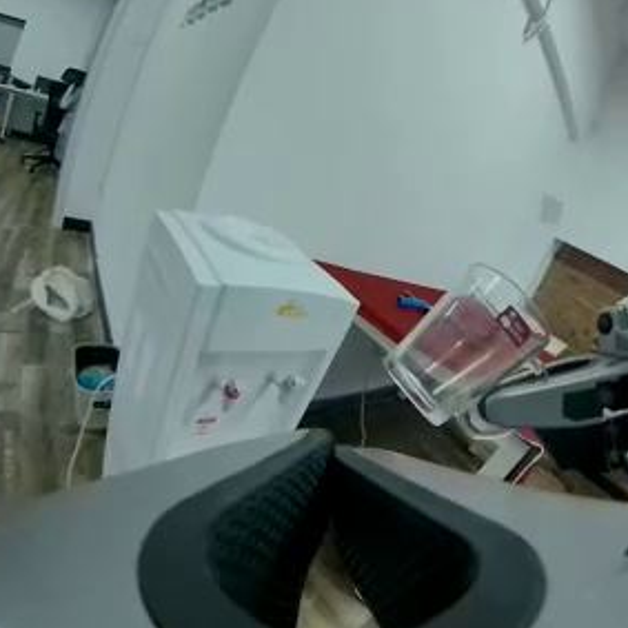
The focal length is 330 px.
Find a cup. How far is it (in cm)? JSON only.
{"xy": [464, 342], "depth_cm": 21.9}
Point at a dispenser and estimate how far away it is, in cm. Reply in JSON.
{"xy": [214, 342], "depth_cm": 41.8}
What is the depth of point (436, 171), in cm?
122.8
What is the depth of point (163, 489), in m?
0.064
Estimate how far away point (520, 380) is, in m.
0.215
